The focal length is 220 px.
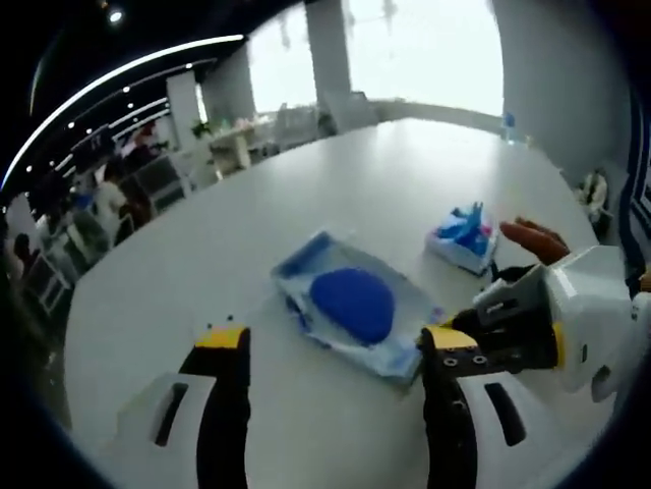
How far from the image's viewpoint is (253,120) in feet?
8.831

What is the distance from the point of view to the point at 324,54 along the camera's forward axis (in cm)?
204.7

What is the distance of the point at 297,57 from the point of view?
2326 millimetres

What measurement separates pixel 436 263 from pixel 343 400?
0.719 ft

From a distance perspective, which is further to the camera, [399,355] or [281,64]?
[281,64]

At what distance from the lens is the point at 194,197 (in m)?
0.625

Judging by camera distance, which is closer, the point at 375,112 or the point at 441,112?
the point at 441,112

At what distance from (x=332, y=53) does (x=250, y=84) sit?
83.39 inches

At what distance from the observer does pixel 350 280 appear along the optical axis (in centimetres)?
26.0

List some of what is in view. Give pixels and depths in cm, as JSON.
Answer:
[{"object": "white table", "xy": [336, 194], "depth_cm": 48.4}, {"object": "small packet", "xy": [463, 234], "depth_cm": 26.5}]

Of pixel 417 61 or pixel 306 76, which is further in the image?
pixel 306 76

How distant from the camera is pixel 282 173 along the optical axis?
646 millimetres

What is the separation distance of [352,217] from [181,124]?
547.8cm

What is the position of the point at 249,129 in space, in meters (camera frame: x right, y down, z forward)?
(-1.205, -1.552, 2.629)

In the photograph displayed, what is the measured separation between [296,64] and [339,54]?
0.842 metres

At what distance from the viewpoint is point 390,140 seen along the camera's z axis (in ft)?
2.896

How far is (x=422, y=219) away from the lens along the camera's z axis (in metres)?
0.371

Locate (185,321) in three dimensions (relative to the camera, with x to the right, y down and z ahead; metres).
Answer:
(-0.213, 0.118, 0.239)
